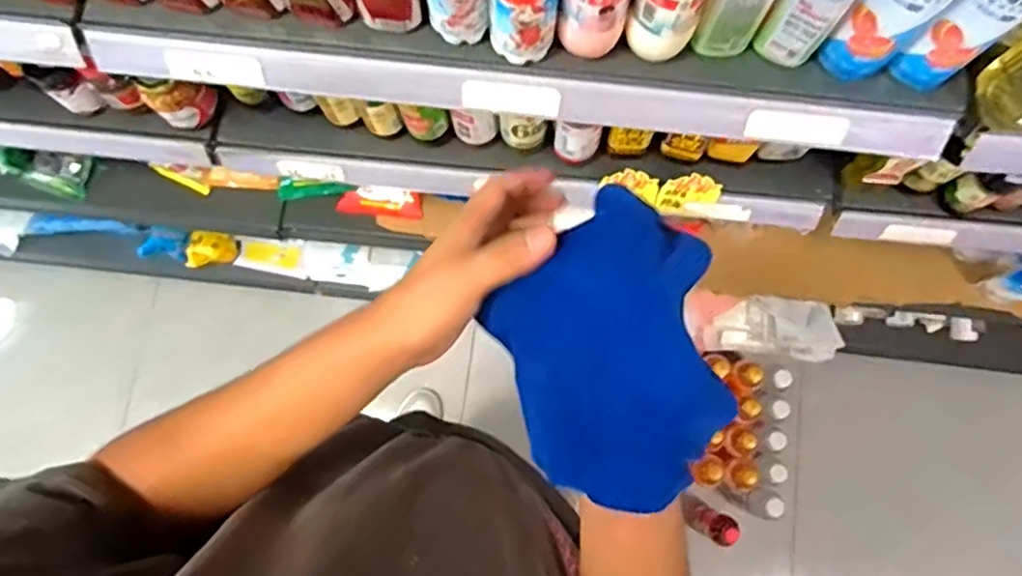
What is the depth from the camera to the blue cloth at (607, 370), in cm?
38.4
